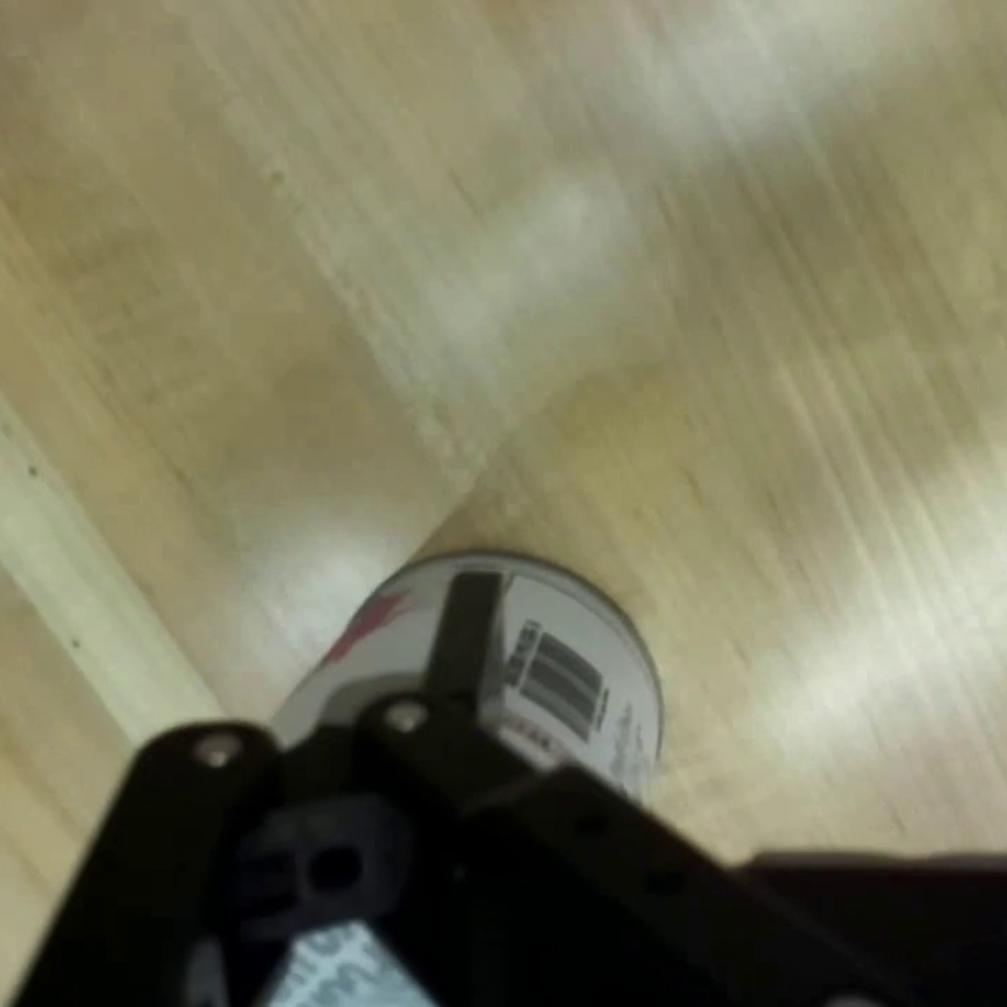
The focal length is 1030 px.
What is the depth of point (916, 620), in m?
0.212
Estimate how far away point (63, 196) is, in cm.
21.1
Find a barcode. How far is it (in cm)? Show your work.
Position in the image: (564, 683)
Edge pixels: (530, 659), (599, 712)
Span in pixels = √((599 − 530)² + (712 − 659)²) = 87 px
True span ≈ 1.6 cm
Distance from the camera = focal length × true span / span in pixels = 1030 × 1.6 / 87 = 18.9 cm
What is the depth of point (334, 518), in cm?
22.2
